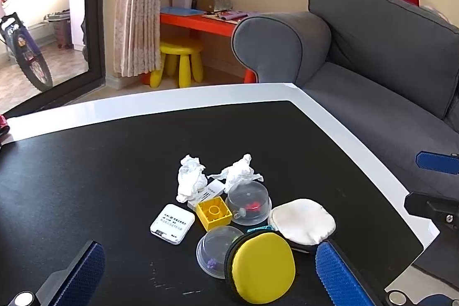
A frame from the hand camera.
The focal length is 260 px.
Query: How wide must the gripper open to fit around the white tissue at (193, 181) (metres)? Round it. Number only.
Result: 0.04
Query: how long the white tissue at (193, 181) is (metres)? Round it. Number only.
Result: 0.06
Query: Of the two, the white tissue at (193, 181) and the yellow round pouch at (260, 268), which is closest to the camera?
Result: yellow round pouch
